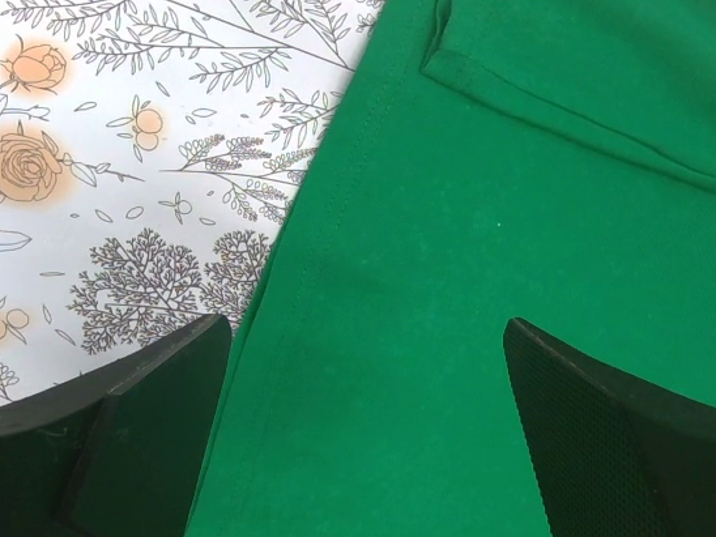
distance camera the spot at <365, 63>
8.4 inches
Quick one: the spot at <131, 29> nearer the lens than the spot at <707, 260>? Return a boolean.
true
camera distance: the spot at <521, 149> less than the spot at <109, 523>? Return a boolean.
false
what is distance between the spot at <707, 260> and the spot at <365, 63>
7.6 inches
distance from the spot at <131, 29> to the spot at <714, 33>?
10.1 inches
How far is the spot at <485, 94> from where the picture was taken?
8.7 inches
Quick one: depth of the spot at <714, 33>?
9.1 inches
